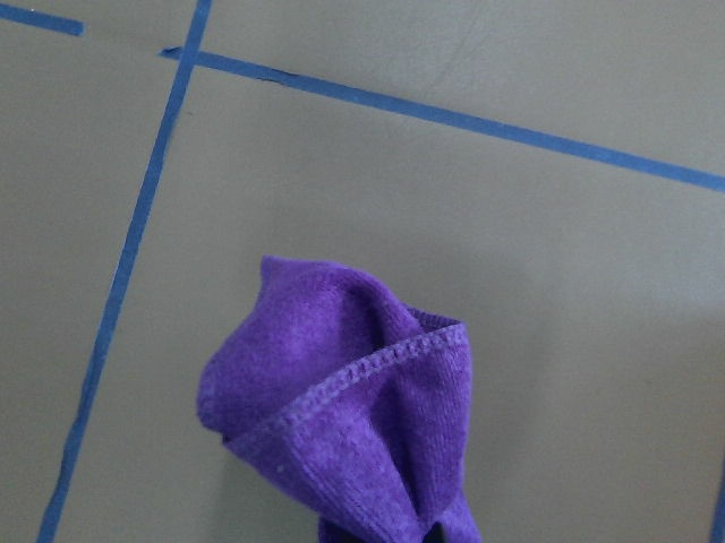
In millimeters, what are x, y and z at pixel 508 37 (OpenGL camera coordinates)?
(97, 156, -351)

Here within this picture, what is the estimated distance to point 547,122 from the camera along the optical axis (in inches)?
13.66

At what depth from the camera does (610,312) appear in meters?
0.337

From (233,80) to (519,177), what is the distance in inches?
7.76

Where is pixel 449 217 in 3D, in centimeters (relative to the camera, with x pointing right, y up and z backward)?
(5.5, 3.4, -33.9)

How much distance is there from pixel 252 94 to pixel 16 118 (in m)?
0.151

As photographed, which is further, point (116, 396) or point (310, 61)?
point (310, 61)

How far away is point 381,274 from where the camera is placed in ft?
1.098

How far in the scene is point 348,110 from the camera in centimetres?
34.3

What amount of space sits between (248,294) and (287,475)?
19.5 cm

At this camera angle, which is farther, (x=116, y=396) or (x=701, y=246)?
(x=701, y=246)

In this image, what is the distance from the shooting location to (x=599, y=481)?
1.073 ft

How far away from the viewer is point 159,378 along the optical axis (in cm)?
32.4

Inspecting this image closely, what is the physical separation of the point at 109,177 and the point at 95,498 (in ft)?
0.652

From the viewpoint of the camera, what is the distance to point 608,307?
33.7 centimetres

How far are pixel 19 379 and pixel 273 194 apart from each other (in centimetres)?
19.3

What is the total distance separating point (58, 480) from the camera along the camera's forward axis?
1.037 ft

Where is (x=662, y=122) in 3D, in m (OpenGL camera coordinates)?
(0.199, 0.098, -0.349)

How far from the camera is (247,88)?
342mm

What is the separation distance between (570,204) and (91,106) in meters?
0.317
